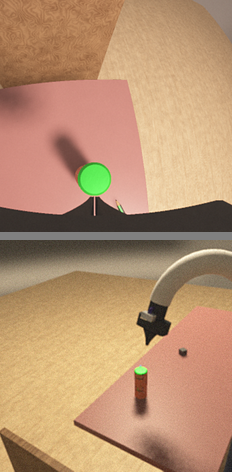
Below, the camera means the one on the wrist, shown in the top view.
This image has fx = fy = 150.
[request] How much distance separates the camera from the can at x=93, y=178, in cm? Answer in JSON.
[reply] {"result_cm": 21.3}
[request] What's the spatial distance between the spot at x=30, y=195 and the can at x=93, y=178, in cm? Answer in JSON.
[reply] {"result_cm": 19.4}
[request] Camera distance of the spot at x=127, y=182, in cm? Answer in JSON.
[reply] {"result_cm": 35.7}
